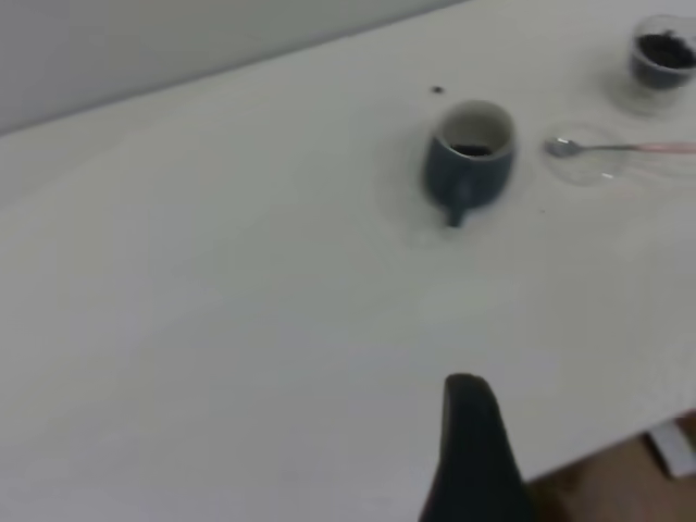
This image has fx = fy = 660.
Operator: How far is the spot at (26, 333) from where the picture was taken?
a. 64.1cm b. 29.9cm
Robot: a
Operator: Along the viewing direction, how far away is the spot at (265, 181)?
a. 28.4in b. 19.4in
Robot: a
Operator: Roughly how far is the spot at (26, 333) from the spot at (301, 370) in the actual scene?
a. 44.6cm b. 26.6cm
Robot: b
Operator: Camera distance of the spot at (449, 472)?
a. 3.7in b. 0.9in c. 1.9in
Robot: a
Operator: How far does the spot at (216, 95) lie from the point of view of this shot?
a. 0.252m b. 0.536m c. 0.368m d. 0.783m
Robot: d
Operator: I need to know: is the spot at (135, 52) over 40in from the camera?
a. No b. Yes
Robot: a
